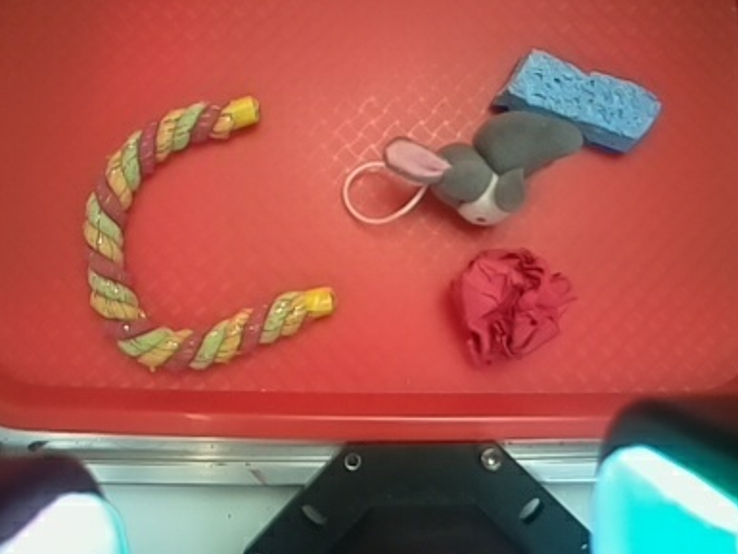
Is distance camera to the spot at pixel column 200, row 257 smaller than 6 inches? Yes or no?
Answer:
no
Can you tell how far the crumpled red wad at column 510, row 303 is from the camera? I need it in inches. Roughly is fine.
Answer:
approx. 11 inches
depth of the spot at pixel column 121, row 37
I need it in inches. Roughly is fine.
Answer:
approx. 12 inches
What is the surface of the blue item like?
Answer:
It is dotted with lots of small holes and pits, like a sponge.
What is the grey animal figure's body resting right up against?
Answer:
It is right up against the blue sponge.
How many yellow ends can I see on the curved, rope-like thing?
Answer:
Two
